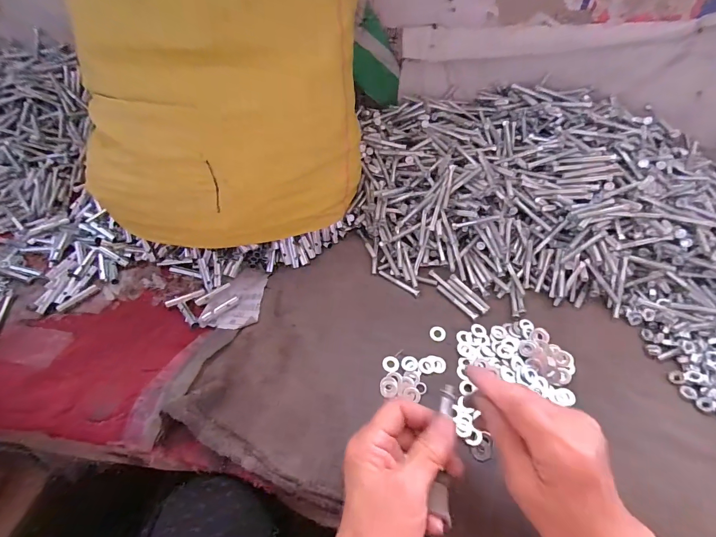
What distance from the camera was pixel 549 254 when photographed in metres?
0.42

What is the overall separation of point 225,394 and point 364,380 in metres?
0.13

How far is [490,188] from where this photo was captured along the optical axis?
42.4 centimetres

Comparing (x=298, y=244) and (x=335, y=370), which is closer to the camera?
(x=335, y=370)

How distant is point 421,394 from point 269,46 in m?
0.39

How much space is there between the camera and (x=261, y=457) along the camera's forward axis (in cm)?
30.5

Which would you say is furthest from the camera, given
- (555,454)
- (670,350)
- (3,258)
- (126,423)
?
(3,258)

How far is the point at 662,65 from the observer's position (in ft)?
1.49

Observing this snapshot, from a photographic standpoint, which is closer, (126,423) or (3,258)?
(126,423)

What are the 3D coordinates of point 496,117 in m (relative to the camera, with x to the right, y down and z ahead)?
(0.194, -0.211, 0.491)

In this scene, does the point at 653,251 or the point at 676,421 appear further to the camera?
the point at 653,251

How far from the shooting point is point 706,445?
0.31 m

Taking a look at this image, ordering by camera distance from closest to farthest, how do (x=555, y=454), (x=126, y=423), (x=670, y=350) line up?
(x=555, y=454)
(x=126, y=423)
(x=670, y=350)

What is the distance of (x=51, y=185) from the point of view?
20.68 inches

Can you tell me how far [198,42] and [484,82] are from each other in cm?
38.3

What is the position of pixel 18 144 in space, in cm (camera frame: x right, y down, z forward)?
(-52.9, -19.4, 54.8)

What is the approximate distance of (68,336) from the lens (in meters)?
0.37

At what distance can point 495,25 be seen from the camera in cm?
46.4

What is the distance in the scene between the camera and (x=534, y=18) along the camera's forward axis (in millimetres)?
450

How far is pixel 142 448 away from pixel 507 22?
633 millimetres

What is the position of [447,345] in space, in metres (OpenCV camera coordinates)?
(0.095, 0.082, 0.375)

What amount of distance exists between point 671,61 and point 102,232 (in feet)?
2.51

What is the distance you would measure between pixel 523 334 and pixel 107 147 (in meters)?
0.50
